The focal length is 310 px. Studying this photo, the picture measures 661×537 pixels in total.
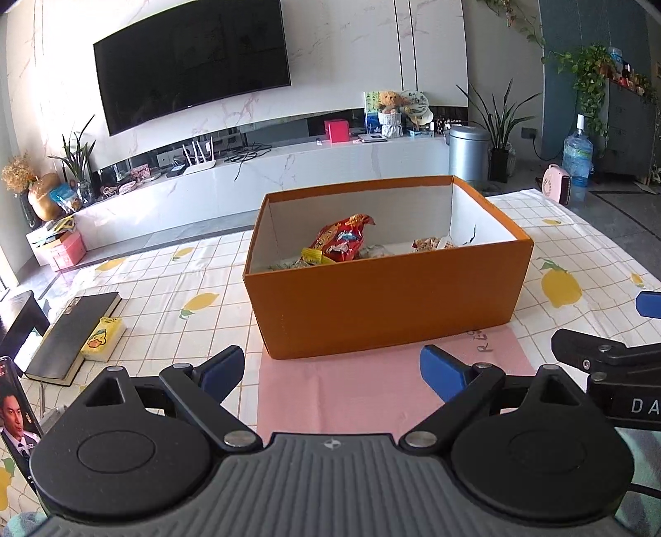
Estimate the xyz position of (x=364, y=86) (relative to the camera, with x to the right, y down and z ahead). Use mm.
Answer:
(198, -1149, 1618)

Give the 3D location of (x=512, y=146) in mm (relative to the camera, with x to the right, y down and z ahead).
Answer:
(1280, -920, 1783)

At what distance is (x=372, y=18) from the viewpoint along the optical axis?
53.35 inches

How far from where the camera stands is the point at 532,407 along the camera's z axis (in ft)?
0.209

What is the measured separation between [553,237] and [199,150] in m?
1.833

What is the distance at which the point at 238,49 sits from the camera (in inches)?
51.27

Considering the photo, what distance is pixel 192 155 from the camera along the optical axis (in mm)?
1661

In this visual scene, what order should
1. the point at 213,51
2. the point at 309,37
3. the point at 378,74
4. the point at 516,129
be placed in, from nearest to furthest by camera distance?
1. the point at 213,51
2. the point at 309,37
3. the point at 378,74
4. the point at 516,129

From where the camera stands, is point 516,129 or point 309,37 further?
point 516,129

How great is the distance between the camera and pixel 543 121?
5.902 ft

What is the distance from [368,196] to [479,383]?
0.388 metres

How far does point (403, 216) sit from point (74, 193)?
2.164 meters

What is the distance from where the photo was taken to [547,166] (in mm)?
2003

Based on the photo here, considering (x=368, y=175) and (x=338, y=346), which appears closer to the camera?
(x=338, y=346)

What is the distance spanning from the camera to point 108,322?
1.206 feet

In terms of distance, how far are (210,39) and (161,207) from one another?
1035 millimetres

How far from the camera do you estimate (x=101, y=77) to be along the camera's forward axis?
3.866 feet

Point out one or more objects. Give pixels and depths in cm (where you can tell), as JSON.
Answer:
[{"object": "yellow packet", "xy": [102, 339], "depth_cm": 34.0}, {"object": "TV cabinet", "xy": [289, 174], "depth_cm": 164.3}, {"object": "dark book", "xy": [70, 331], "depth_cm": 36.6}, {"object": "bin", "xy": [469, 153], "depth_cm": 146.7}, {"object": "phone", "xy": [17, 417]}, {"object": "red snack bag", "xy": [343, 242], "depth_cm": 36.6}]
